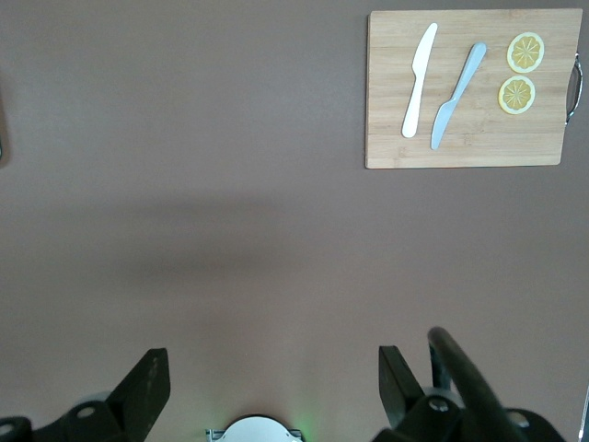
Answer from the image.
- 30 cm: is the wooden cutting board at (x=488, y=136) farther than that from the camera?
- yes
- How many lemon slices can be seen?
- Two lemon slices
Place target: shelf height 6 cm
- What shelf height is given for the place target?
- 6 cm
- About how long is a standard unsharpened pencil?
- About 19 cm
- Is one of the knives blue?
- Yes, one of the knives is light blue.
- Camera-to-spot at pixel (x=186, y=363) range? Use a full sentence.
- The range from the camera to the spot at pixel (x=186, y=363) is 66.4 cm.
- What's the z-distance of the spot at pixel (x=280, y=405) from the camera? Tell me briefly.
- The spot at pixel (x=280, y=405) sits 68.8 cm from the camera.
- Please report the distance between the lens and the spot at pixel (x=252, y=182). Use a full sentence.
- The distance from the camera to the spot at pixel (x=252, y=182) is 59.6 cm.
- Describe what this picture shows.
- A light wooden board with knives and lemon slices on it sits on a plain grey-brown surface, with black gripper parts along the bottom edge.
